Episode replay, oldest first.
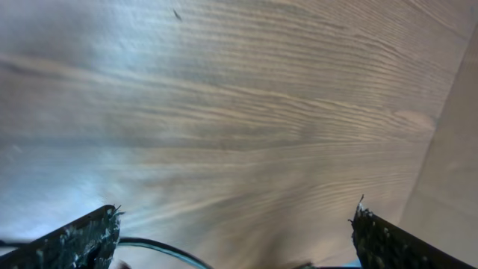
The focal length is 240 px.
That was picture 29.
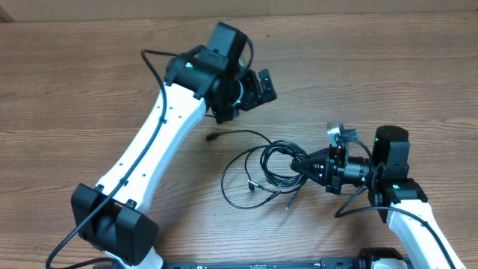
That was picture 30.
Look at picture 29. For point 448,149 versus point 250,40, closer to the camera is point 250,40.
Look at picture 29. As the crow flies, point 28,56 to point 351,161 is 0.54 m.
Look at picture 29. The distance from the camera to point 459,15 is 0.56 m.
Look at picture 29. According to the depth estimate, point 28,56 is 0.21 m from the camera.
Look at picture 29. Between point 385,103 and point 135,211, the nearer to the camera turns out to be point 135,211.
